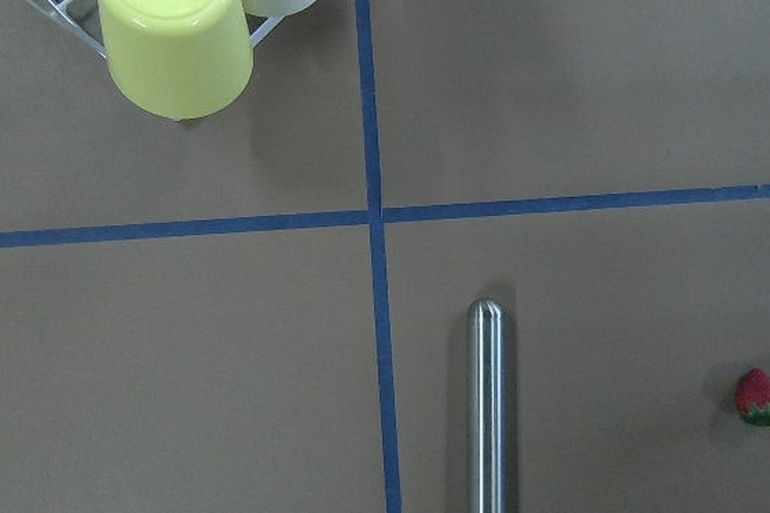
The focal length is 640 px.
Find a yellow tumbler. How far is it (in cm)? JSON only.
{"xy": [169, 4], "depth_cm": 27.6}
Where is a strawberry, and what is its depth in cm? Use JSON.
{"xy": [762, 403], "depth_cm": 40.7}
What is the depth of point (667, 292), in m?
0.43
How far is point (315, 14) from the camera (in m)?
0.44
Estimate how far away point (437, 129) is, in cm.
43.5
